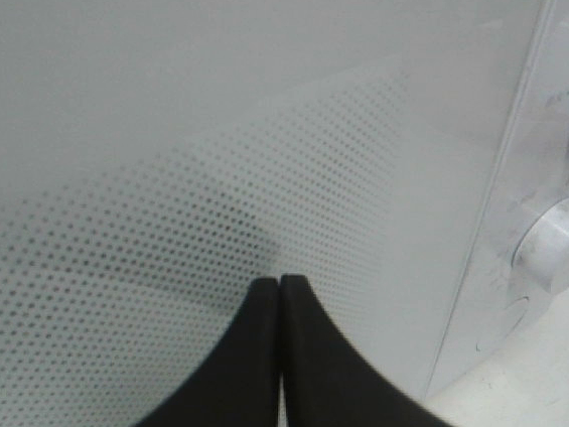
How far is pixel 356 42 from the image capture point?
0.126 meters

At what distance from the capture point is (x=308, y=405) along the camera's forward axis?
7.0 centimetres

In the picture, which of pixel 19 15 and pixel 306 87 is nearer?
pixel 19 15

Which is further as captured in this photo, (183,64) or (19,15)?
(183,64)

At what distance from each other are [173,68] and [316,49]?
0.123ft

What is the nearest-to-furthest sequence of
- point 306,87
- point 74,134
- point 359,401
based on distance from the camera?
point 359,401
point 74,134
point 306,87

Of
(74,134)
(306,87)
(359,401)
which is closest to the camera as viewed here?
(359,401)

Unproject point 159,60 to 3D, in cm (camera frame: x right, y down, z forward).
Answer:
(-2.4, -3.0, 9.6)

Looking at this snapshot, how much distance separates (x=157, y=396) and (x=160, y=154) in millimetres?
71

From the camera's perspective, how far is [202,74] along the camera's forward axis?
103 millimetres

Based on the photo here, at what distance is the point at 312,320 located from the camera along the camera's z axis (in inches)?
3.74

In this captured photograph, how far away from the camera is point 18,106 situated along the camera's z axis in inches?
3.34

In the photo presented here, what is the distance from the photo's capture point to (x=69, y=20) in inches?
3.29

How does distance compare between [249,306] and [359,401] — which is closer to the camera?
[359,401]

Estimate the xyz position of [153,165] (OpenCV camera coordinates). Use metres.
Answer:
(-0.028, -0.010, 0.106)

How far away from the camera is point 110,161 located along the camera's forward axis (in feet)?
0.327

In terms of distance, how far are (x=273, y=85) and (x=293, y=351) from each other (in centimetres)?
6.1

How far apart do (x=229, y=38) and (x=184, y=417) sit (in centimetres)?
7.3

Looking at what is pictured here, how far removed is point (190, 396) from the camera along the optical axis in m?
0.073

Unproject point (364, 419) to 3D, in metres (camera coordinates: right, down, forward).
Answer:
(0.010, 0.026, 0.065)

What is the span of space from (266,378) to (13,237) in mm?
56

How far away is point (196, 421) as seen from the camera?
0.066 meters

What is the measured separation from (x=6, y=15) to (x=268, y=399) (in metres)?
0.072
